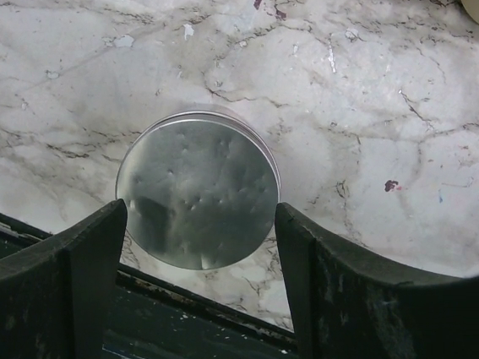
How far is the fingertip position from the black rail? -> About 14.5 centimeters
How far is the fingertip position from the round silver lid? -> About 1.8 centimeters
